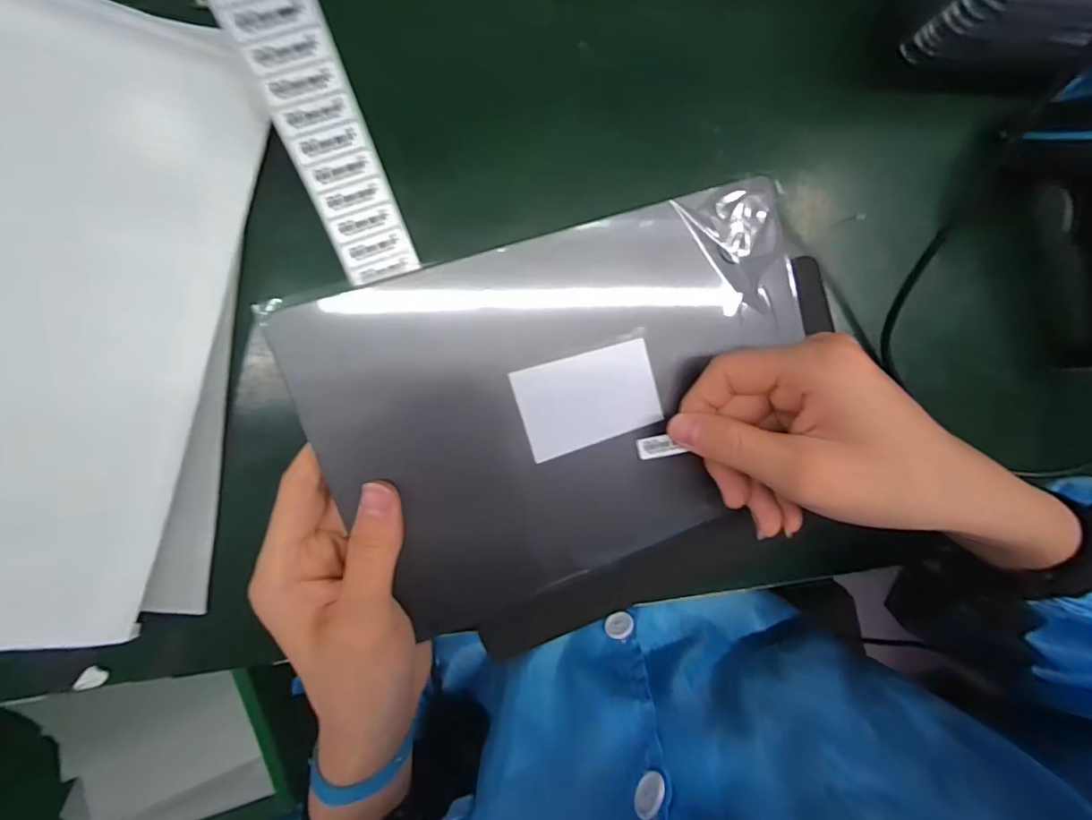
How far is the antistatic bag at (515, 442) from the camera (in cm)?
26.3
